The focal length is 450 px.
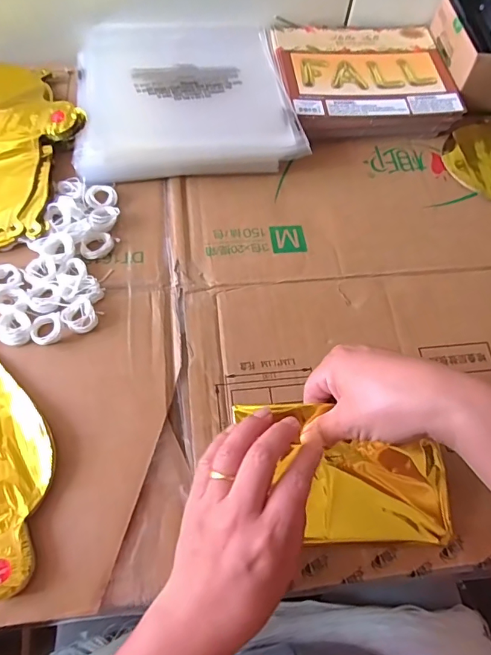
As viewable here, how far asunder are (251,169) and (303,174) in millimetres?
56

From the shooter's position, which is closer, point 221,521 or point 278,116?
point 221,521

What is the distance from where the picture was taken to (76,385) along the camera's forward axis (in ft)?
1.202

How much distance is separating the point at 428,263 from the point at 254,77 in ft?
0.944

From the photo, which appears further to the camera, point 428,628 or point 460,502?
point 428,628

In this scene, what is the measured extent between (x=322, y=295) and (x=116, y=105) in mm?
300

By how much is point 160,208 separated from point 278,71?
22.0 centimetres

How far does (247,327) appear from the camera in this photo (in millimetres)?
399

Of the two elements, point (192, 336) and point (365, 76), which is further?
point (365, 76)

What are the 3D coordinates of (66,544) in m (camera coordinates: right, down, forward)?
(-0.127, 0.154, 0.320)

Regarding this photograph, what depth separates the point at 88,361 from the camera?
37.8 centimetres

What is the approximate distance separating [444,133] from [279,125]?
202mm

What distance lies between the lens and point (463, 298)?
1.389ft

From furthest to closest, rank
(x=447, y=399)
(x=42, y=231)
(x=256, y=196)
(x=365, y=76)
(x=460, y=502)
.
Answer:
(x=365, y=76) → (x=256, y=196) → (x=42, y=231) → (x=460, y=502) → (x=447, y=399)

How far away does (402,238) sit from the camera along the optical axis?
45.2 centimetres

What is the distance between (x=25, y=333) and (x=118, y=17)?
0.418 metres

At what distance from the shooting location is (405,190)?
48.3 centimetres

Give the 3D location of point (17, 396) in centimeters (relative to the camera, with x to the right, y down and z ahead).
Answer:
(-17.5, 5.3, 34.7)

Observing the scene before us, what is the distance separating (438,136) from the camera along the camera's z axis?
52.7 centimetres

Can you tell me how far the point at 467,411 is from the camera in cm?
26.1

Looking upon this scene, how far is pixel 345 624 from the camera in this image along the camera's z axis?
0.478 m

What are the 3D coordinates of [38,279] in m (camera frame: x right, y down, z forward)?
(-0.184, -0.043, 0.401)

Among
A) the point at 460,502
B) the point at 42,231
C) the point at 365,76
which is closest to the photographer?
the point at 460,502
